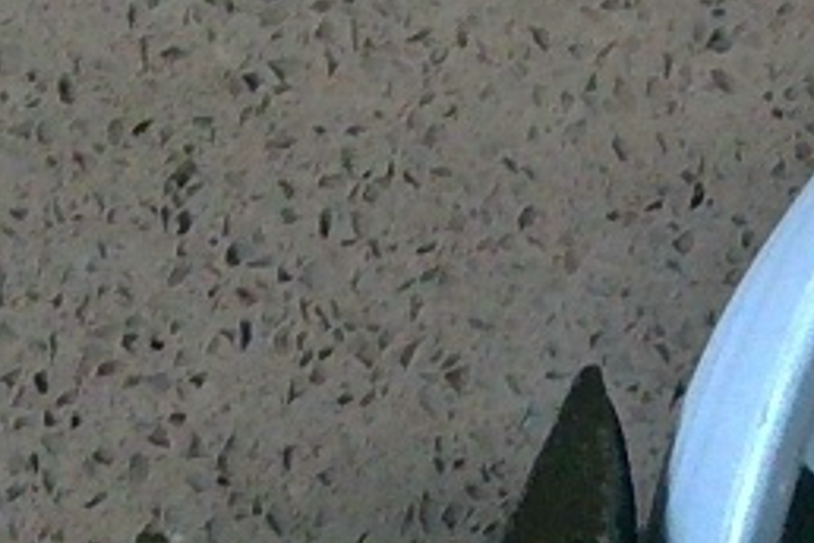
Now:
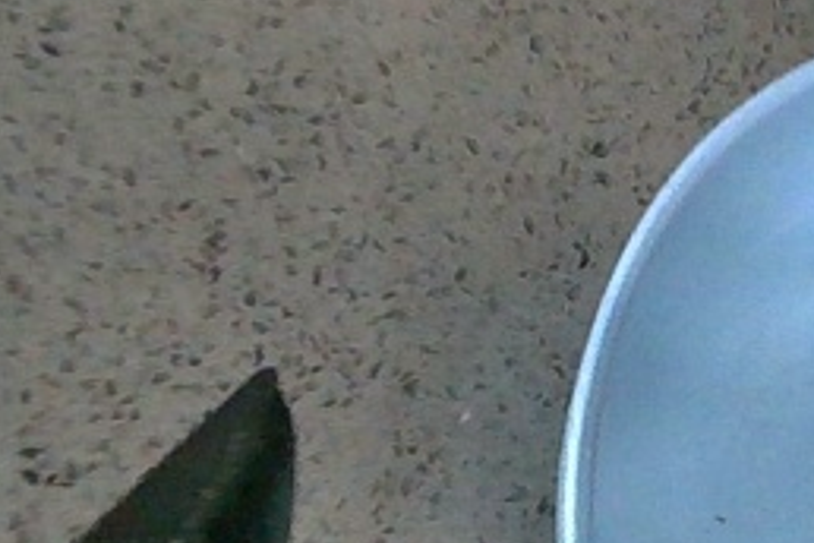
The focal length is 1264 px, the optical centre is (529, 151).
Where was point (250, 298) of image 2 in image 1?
[231, 256]
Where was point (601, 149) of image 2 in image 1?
[719, 41]
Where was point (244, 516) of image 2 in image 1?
on the gripper
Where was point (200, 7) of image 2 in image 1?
out of view
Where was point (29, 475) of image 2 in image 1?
out of view
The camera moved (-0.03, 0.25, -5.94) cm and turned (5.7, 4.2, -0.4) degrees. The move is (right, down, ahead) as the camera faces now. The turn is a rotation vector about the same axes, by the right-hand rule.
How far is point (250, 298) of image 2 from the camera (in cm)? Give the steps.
In image 1: (231, 256)
Lens distortion: small
With the camera's turn undone = (231, 256) rotated by (-5.7, -4.2, 0.4) degrees = (125, 385)
Parallax in x = 125 - 250 = -125 px
Pixels from centre = 125 - 529 = -404 px
Depth = (focal length * move right - pixels from centre * move ahead) / parallax = (1264 * (-0.03) - (-404) * (-5.94)) / (-125) = (-37.92 - 2399.76) / (-125) = -2437.68 / (-125) = 19.5 cm
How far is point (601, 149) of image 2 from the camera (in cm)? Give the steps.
In image 1: (719, 41)
Lens distortion: small
With the camera's turn undone = (719, 41) rotated by (-5.7, -4.2, 0.4) degrees = (625, 168)
Parallax in x = 625 - 601 = 24 px
Pixels from centre = 625 - 529 = 96 px
Depth = (focal length * move right - pixels from centre * move ahead) / parallax = (1264 * (-0.03) - 96 * (-5.94)) / 24 = (-37.92 - (-570.24)) / 24 = 532.32 / 24 = 22.2 cm
